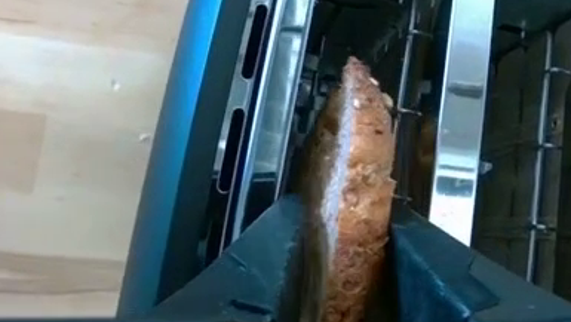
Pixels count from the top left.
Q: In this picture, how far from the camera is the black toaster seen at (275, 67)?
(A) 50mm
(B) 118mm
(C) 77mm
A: B
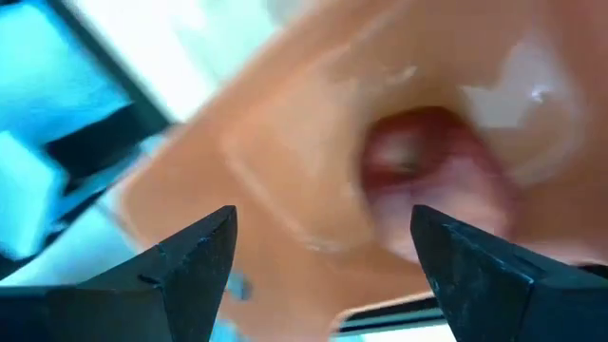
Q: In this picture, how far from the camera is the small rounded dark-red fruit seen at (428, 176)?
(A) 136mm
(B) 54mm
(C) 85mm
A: A
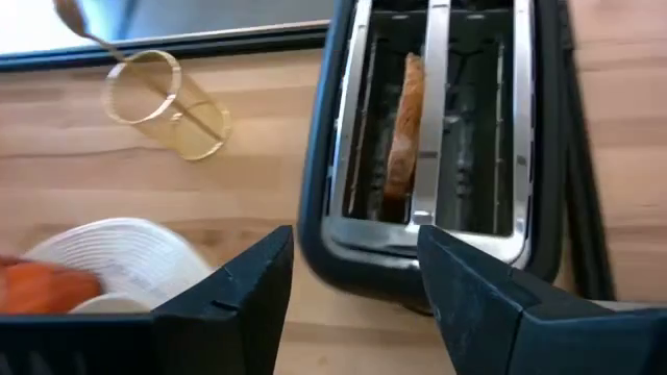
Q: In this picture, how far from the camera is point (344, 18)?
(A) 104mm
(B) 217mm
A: B
